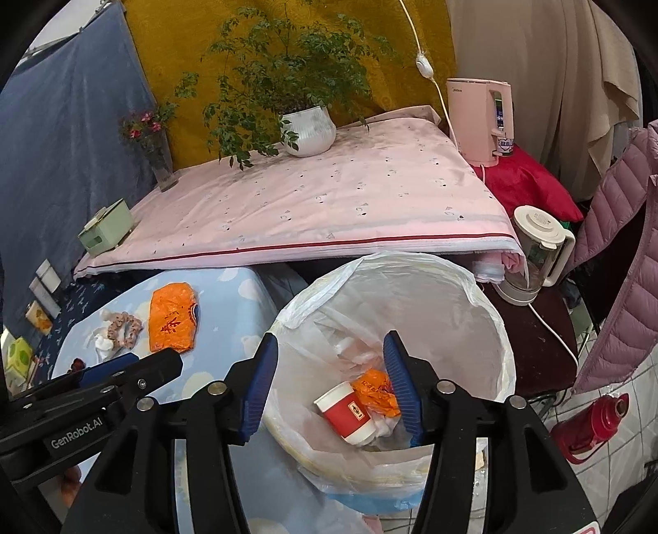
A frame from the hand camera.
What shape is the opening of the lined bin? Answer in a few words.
Roughly round
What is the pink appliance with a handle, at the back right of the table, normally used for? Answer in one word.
Boiling
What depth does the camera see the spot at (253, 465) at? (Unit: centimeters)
approx. 17.2 centimeters
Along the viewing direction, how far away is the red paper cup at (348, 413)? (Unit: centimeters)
approx. 30.8 centimeters
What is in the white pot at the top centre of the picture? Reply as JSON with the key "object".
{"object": "leafy green plant"}
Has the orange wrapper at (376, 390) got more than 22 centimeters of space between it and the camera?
yes
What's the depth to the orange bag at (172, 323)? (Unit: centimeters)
approx. 29.9 centimeters
